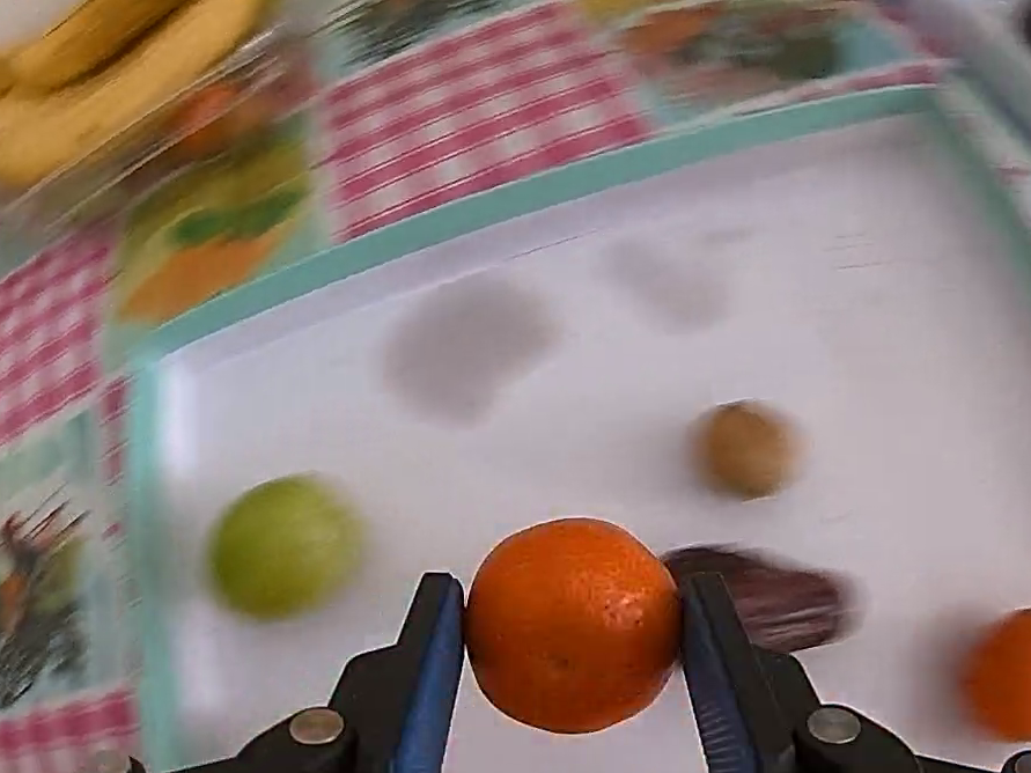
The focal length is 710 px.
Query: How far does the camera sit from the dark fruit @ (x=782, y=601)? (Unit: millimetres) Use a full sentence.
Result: The dark fruit @ (x=782, y=601) lies at roughly 157 millimetres from the camera.
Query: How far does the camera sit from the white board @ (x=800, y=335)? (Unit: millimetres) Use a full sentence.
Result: The white board @ (x=800, y=335) lies at roughly 205 millimetres from the camera.
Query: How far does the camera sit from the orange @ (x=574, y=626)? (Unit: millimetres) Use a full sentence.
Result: The orange @ (x=574, y=626) lies at roughly 106 millimetres from the camera.
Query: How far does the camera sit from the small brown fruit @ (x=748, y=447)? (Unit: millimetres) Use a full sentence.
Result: The small brown fruit @ (x=748, y=447) lies at roughly 173 millimetres from the camera.
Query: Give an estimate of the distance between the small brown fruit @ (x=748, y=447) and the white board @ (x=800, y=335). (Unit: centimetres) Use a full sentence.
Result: The actual distance between the small brown fruit @ (x=748, y=447) and the white board @ (x=800, y=335) is close to 5.2 centimetres.
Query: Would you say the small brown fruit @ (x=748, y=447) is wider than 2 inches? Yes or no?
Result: no
